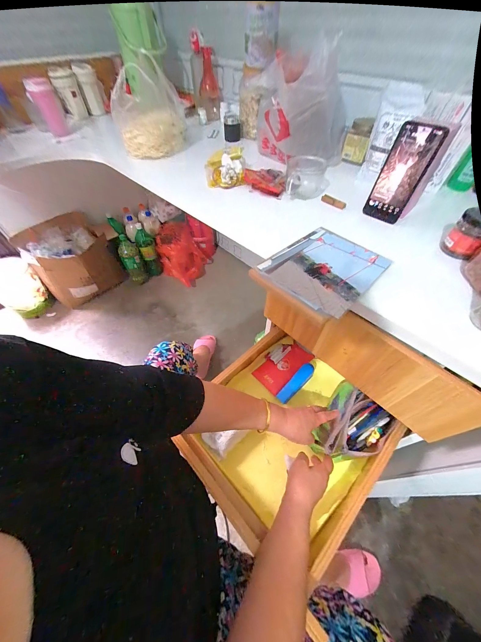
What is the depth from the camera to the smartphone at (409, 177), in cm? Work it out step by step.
Opposite edges: (432, 123), (383, 222)
Real size across the line of sight ≈ 22.4 cm
Size in the image = √((432 - 383)² + (222 - 123)²) = 110 px
Focal length ≈ 230 px
Distance from the camera = focal length · real size / size in the image = 230 · 22.4 / 110 = 46.8 cm
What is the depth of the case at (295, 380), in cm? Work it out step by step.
Opposite edges: (312, 364), (280, 401)
Real size across the line of sight ≈ 12.4 cm
Size in the image = √((312 - 280)² + (401 - 364)²) = 49 px
Distance from the camera = focal length · real size / size in the image = 230 · 12.4 / 49 = 58.2 cm
